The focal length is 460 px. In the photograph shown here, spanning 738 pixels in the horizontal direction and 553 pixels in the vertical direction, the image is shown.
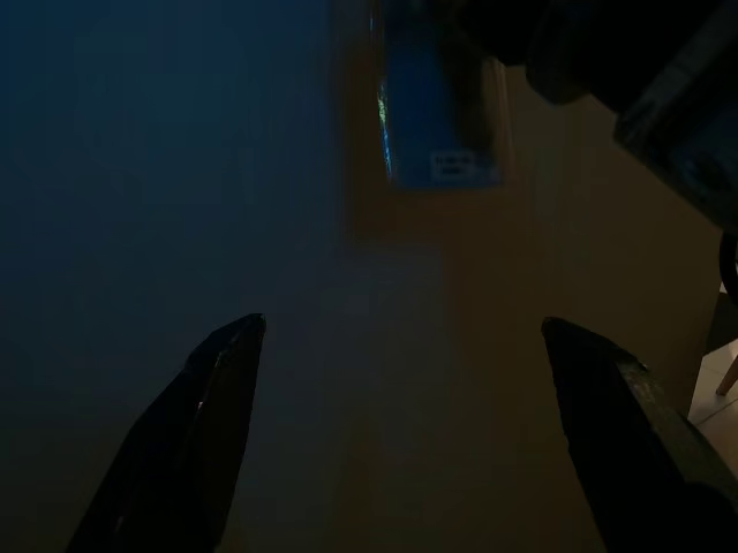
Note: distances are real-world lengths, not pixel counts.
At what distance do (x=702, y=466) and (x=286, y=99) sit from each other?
21.1 centimetres

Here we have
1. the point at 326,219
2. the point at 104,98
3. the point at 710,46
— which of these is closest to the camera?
the point at 710,46

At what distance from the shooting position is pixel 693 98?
0.314 ft

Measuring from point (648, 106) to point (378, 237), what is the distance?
0.567ft

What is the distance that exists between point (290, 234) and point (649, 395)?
19.0 cm

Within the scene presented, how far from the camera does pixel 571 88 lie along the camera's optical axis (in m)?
0.115

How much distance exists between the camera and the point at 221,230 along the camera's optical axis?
22.3 centimetres

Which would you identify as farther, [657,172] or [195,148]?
[195,148]

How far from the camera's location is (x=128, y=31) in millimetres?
187

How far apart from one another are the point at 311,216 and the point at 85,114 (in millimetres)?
108

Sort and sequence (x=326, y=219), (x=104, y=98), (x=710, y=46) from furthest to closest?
(x=326, y=219) > (x=104, y=98) > (x=710, y=46)

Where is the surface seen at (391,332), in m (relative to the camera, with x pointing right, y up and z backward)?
(0.014, -0.034, -0.285)

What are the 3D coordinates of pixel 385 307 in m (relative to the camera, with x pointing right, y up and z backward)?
(0.010, -0.018, -0.279)

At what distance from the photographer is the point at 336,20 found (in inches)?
8.67

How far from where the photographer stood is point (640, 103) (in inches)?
4.04

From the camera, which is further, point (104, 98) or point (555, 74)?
point (104, 98)

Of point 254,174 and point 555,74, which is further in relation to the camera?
point 254,174

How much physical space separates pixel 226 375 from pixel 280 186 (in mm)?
159

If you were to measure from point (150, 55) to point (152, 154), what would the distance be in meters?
0.041

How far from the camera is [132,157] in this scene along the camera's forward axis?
19.8 centimetres

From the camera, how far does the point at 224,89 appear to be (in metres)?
0.208

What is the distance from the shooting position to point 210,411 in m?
0.078

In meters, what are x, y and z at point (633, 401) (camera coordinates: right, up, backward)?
(0.044, -0.020, -0.075)
